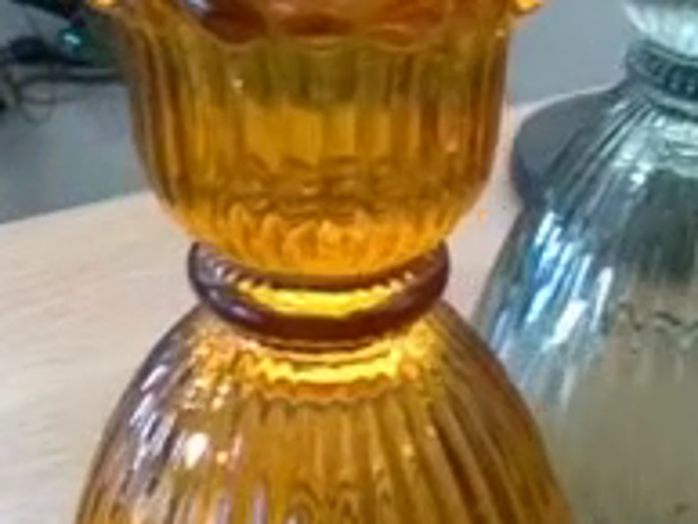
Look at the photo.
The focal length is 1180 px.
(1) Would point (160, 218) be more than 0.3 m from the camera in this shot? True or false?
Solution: false
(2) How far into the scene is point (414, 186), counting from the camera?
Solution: 0.100 m
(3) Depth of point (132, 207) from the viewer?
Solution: 0.257 m
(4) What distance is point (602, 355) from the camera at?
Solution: 0.157 m
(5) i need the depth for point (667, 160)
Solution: 0.151 m
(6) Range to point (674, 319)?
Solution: 0.153 m
